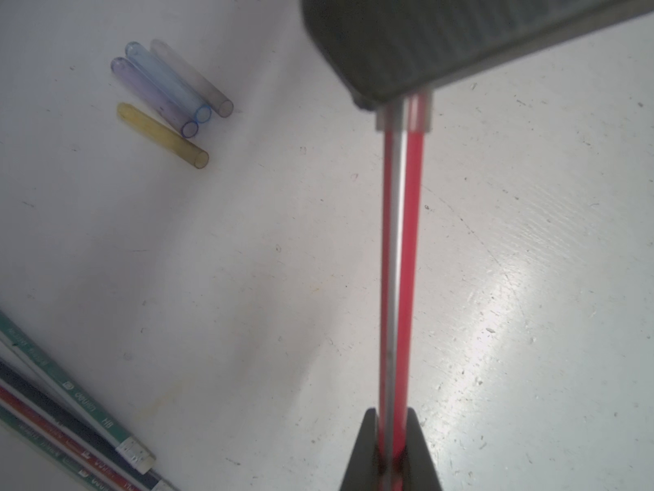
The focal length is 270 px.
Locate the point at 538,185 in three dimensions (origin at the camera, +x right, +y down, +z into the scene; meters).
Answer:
(0.131, -0.035, 0.152)

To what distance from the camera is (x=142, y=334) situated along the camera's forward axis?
17.3 centimetres

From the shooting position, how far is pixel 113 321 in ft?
0.576

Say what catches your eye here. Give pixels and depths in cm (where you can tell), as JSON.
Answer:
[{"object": "red pencil", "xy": [401, 254], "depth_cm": 6.1}, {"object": "clear protective cover", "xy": [403, 117]}]

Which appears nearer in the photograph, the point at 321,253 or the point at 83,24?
the point at 321,253

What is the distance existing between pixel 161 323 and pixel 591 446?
0.889ft

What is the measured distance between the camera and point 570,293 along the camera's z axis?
146mm

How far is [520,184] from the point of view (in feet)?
0.503

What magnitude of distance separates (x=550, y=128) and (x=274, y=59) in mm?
171

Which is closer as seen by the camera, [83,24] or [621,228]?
[621,228]

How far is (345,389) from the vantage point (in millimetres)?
158

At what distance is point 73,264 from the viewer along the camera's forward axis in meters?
0.180

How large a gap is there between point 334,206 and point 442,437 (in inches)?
5.72

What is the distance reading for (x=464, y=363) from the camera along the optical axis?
151mm

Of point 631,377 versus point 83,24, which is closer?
point 631,377

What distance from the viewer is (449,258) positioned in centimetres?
15.6

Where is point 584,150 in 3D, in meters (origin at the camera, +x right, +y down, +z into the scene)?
(0.162, -0.057, 0.150)

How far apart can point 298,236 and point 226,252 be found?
0.042 m
